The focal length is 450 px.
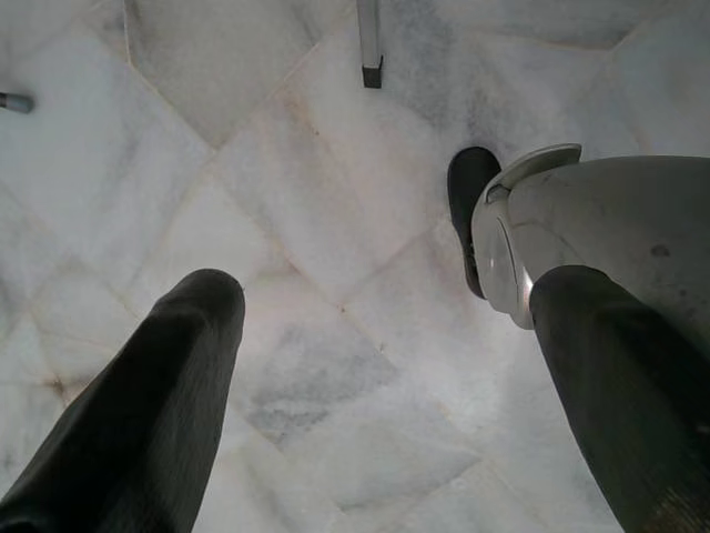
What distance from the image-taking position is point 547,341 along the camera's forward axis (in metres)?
0.10

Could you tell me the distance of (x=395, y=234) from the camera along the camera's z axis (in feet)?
1.88

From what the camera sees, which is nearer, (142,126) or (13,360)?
(142,126)

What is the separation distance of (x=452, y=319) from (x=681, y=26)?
41.0 cm

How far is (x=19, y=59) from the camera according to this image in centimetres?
60.0

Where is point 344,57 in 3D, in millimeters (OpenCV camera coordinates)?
(-20, -253, 535)

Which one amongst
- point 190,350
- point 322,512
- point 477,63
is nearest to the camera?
point 190,350

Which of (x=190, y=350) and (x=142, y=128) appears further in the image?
(x=142, y=128)

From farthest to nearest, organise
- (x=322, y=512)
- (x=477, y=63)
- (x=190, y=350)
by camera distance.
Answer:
(x=322, y=512) → (x=477, y=63) → (x=190, y=350)

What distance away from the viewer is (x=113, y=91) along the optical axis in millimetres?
588

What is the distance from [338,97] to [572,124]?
0.910 feet

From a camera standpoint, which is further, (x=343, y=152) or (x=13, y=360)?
(x=13, y=360)

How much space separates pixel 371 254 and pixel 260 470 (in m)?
0.38

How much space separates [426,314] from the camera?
58.9 centimetres

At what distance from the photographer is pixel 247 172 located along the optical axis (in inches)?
22.99

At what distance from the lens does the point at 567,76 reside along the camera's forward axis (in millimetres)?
504

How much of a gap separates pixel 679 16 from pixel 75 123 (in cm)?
74.6

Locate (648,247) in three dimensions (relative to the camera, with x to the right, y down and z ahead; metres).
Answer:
(0.079, -0.006, 0.122)

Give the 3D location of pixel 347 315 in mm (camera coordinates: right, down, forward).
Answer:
(-17, 65, 606)

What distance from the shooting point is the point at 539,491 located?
616 millimetres

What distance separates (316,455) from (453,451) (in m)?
0.20

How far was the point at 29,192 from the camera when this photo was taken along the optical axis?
0.64 meters

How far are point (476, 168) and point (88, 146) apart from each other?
1.714ft
